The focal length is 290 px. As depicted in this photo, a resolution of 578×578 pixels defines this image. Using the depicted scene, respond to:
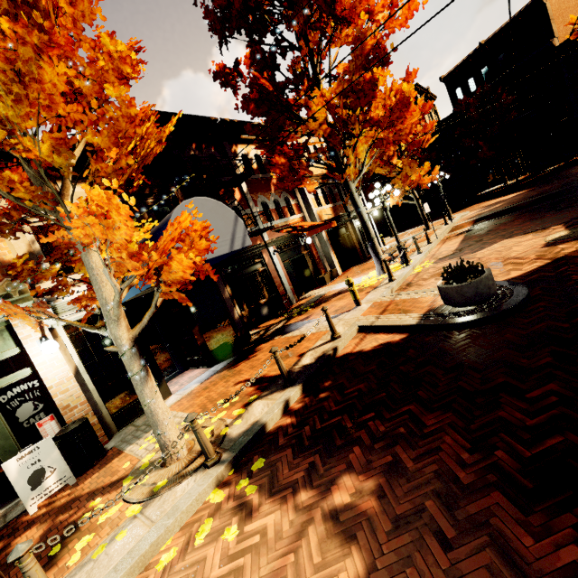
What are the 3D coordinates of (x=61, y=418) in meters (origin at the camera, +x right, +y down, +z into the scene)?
(-5.13, 2.93, 6.53)

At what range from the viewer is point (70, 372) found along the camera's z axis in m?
6.66

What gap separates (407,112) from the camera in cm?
977

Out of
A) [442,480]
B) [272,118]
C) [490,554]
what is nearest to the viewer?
[490,554]

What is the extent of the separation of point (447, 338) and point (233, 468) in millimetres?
4272

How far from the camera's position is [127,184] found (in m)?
5.47

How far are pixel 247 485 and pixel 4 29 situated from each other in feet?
19.7

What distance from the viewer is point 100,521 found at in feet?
13.5

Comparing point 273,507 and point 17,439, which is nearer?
point 273,507

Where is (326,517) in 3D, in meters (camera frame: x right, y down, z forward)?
(0.38, 2.31, 2.93)

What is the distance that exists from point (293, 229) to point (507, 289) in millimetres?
10333

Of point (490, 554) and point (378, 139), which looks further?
point (378, 139)

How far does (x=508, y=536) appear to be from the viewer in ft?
7.14

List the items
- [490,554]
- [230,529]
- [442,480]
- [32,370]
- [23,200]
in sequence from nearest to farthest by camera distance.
[490,554], [442,480], [230,529], [23,200], [32,370]

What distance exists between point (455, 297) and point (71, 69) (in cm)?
710

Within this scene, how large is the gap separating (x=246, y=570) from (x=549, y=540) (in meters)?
2.52

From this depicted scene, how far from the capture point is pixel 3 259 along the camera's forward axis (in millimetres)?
6320

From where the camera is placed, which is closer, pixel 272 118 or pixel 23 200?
pixel 23 200

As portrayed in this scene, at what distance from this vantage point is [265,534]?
303 centimetres

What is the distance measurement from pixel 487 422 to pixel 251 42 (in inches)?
578

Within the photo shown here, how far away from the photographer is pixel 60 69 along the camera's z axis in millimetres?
3523

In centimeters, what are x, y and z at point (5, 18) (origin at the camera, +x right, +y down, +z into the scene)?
(-303, -290, 310)

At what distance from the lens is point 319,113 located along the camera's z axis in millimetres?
9891
